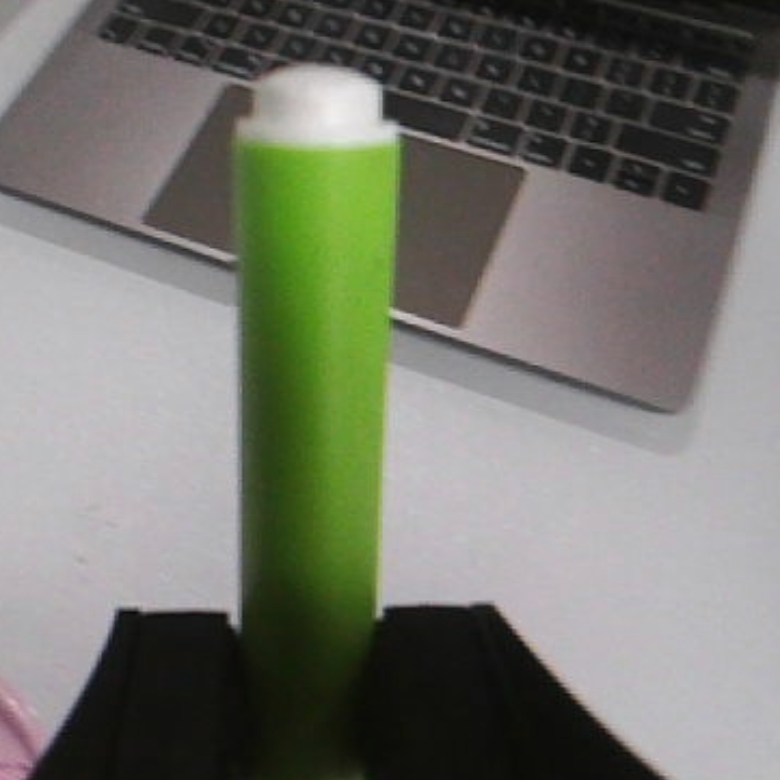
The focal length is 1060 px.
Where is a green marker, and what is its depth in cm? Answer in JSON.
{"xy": [318, 152], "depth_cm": 8.6}
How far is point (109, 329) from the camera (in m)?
0.416
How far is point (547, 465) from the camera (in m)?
0.376
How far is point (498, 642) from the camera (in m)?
0.104
